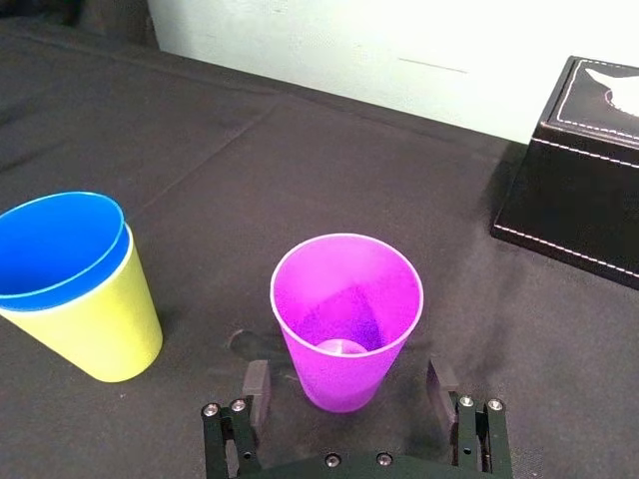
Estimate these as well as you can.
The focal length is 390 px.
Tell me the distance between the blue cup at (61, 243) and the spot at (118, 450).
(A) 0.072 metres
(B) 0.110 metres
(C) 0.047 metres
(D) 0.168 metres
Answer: B
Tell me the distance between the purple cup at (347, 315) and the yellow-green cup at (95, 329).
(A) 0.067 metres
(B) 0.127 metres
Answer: B
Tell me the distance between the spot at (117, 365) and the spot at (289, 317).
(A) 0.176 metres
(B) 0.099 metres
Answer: B
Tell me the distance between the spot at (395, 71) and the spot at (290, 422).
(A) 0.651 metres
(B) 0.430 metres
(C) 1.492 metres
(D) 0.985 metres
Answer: A
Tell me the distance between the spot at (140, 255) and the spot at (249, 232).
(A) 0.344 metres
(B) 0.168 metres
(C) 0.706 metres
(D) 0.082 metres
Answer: D
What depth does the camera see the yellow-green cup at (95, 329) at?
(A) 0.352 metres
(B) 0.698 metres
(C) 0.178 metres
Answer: C
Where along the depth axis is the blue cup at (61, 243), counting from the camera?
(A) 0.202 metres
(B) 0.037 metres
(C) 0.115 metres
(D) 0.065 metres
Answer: A
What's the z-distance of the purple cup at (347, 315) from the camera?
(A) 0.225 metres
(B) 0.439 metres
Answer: A
